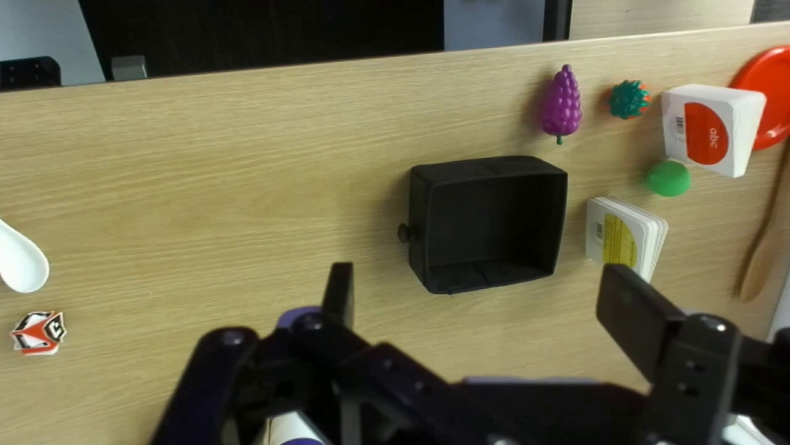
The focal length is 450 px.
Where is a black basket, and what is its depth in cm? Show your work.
Pixel: (481, 233)
Edges: (398, 232), (564, 216)
Span in pixels = √((564 - 398)² + (232 - 216)²) = 167 px
True span ≈ 19.9 cm
Distance from the camera = focal length · true span / span in pixels = 450 · 19.9 / 167 = 53.6 cm
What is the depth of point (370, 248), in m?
0.560
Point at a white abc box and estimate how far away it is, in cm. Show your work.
Pixel: (711, 115)
Edges: (695, 163), (717, 86)
Span in pixels = √((717 - 695)² + (163 - 86)²) = 80 px
True span ≈ 9.3 cm
Distance from the camera = focal length · true span / span in pixels = 450 · 9.3 / 80 = 52.3 cm
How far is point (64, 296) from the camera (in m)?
0.488
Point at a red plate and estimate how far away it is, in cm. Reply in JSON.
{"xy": [763, 76], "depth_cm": 59.8}
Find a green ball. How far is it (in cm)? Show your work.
Pixel: (668, 175)
Edges: (668, 160), (668, 196)
Span in pixels = 196 - 160 = 36 px
True span ≈ 4.7 cm
Distance from the camera = focal length · true span / span in pixels = 450 · 4.7 / 36 = 58.8 cm
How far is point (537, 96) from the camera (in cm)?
53.5
